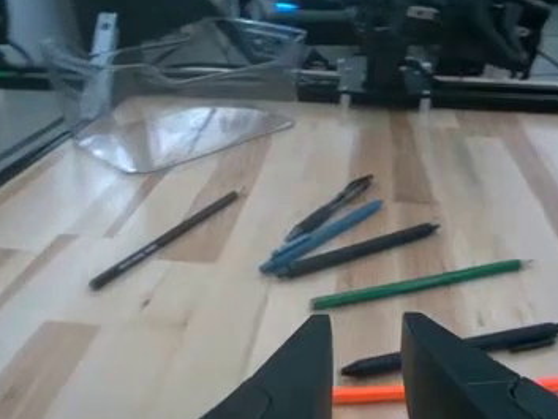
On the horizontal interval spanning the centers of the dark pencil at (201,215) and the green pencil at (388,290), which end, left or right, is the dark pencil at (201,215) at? left
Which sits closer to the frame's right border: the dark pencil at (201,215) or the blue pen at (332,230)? the blue pen
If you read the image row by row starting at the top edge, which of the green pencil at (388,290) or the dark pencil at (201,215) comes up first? the dark pencil
